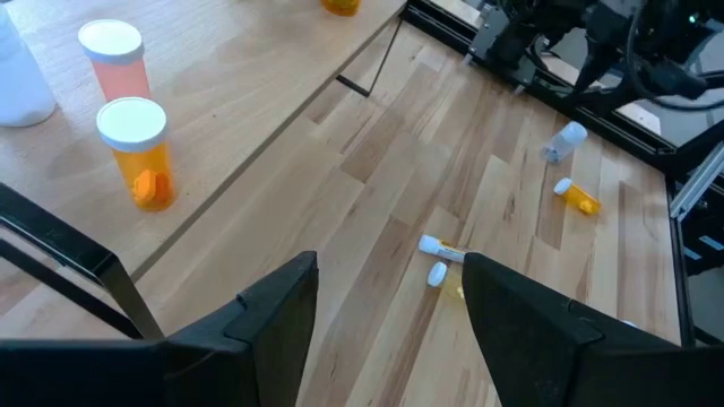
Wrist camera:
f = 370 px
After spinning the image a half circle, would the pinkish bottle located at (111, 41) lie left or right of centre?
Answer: right
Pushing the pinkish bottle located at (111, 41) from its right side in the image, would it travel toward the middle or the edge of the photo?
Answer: the edge
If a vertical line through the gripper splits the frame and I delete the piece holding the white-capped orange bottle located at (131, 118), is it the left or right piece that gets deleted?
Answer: left
